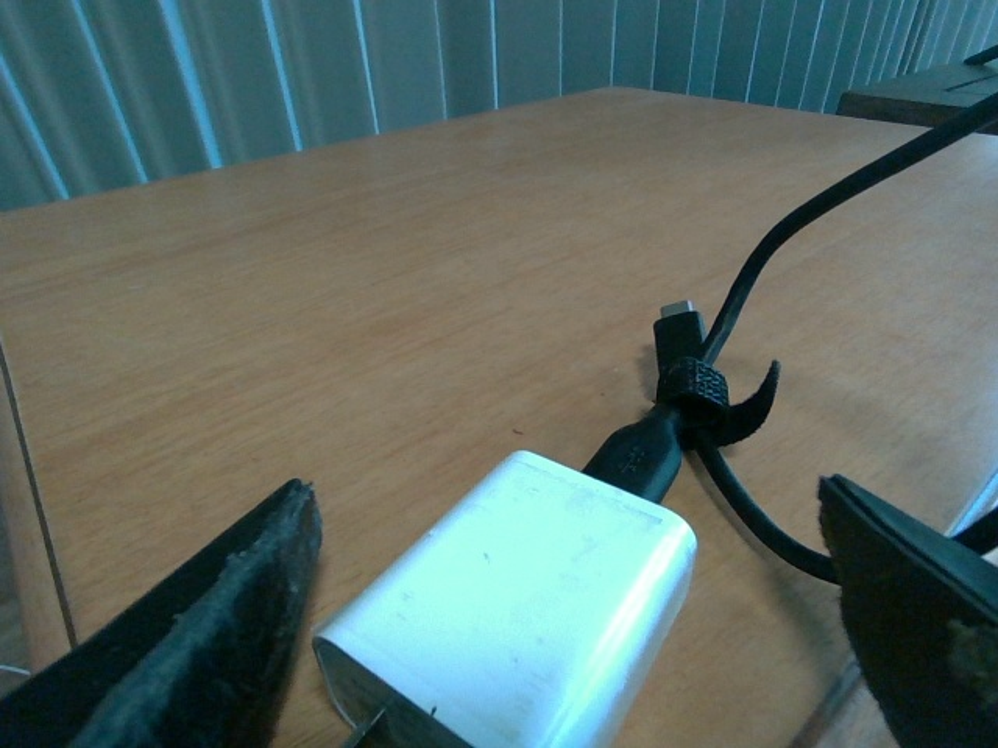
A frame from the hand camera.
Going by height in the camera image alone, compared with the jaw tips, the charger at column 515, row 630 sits lower.
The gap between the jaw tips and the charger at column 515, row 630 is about 1.9 cm.
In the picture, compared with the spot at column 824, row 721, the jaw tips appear higher.
